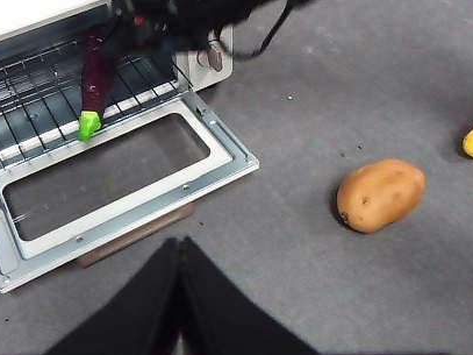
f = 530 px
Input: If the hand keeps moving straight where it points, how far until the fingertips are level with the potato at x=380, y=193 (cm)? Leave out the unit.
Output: 36.5
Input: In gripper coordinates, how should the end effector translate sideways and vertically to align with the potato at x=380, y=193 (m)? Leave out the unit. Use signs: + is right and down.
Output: [0.196, 0.152]
